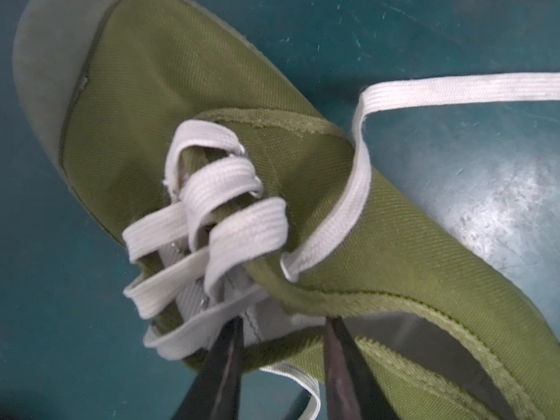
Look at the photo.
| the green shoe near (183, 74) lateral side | left |
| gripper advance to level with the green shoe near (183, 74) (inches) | 2.7 |
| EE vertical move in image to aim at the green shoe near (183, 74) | up |
